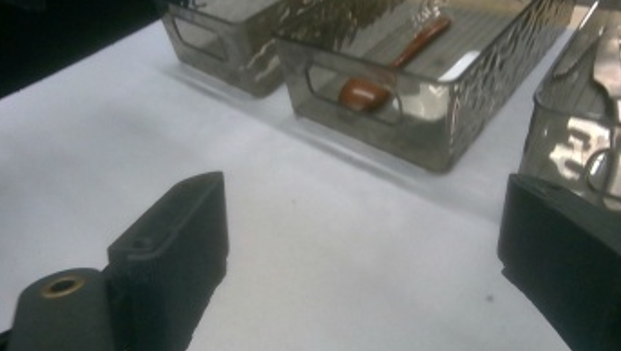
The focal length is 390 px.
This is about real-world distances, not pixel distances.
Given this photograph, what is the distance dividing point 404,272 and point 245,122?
200 millimetres

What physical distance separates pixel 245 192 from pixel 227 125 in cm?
8.9

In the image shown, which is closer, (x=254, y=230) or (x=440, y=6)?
(x=254, y=230)

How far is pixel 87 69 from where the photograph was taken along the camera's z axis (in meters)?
0.48

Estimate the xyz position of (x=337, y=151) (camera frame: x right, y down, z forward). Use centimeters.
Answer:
(2.2, -1.9, 30.8)

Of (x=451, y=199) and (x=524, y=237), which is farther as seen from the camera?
(x=451, y=199)

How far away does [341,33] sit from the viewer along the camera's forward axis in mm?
359

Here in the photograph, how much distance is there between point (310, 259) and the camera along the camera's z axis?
9.60 inches

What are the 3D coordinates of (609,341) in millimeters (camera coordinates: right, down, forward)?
(47, 26, 60)

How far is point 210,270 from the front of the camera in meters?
0.09

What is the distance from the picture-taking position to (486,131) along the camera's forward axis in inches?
11.58

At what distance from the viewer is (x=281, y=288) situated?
234 mm

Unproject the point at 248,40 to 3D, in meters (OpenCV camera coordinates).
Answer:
(-0.052, -0.115, 0.335)

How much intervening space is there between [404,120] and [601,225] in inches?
7.72

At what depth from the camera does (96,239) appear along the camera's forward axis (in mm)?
286

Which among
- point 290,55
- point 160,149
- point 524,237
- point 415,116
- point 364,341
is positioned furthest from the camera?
point 160,149

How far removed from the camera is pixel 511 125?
29.3 cm

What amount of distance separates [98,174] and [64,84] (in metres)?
0.20

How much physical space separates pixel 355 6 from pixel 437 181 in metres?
0.19

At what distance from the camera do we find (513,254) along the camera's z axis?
0.09 meters

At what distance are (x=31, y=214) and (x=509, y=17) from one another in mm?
480

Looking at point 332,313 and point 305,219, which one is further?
point 305,219

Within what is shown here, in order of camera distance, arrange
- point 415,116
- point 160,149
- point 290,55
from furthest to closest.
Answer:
1. point 160,149
2. point 290,55
3. point 415,116
